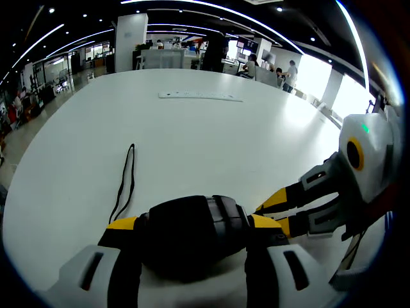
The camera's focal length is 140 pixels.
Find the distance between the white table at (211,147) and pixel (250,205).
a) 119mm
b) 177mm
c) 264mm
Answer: a
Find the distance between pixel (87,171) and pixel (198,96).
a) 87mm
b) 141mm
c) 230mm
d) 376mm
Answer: d
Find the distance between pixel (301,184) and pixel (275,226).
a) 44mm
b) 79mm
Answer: b
